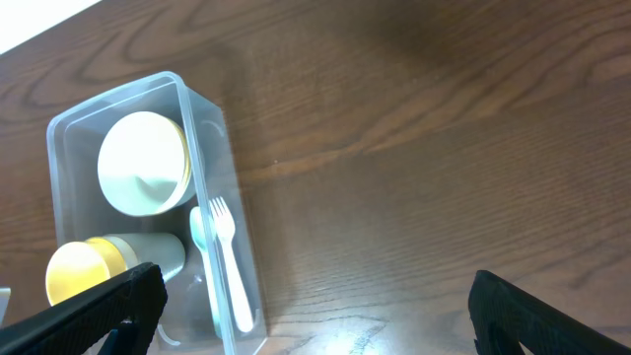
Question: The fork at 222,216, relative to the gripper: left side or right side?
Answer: left

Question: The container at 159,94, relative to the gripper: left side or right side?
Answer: left

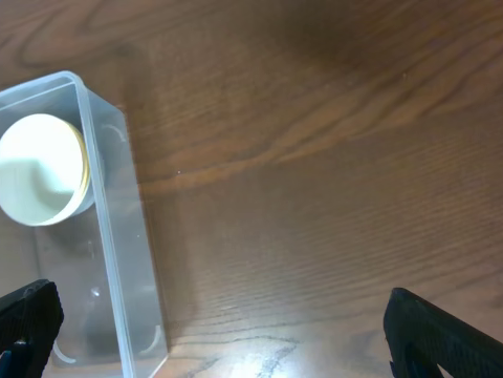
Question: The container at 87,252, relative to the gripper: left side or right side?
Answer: left

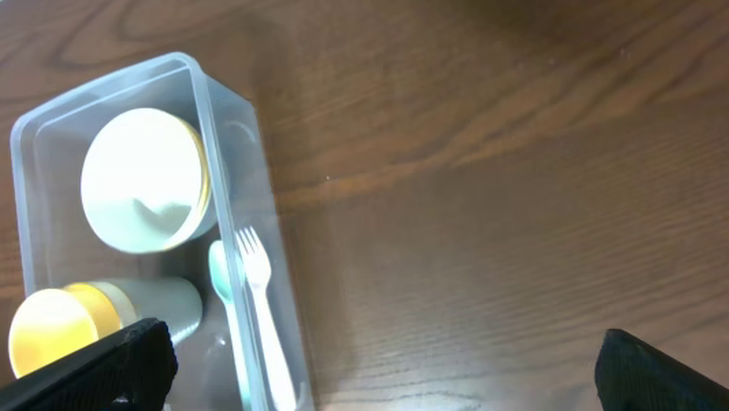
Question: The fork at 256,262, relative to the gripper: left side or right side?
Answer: left

